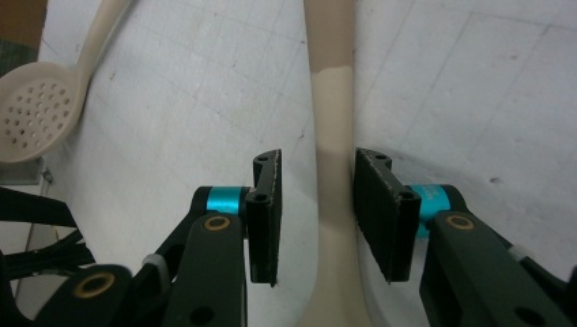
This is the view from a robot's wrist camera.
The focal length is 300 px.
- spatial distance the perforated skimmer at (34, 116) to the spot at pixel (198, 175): 0.228 m
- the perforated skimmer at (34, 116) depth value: 0.281 m
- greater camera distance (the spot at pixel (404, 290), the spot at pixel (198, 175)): The spot at pixel (198, 175)
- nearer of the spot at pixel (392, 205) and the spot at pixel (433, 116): The spot at pixel (392, 205)
